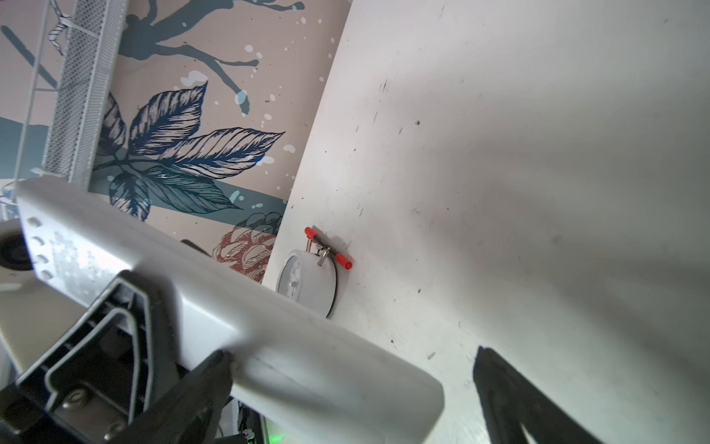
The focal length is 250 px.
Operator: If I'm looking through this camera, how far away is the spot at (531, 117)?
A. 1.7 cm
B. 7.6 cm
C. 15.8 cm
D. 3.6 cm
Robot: C
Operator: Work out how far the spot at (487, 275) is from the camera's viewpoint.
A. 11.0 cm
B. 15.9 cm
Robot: B
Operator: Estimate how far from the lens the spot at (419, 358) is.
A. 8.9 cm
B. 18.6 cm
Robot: B
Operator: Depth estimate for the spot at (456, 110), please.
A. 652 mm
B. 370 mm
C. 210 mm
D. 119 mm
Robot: C
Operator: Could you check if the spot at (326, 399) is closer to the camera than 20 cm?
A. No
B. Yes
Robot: B
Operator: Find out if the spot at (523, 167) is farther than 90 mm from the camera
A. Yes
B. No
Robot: A
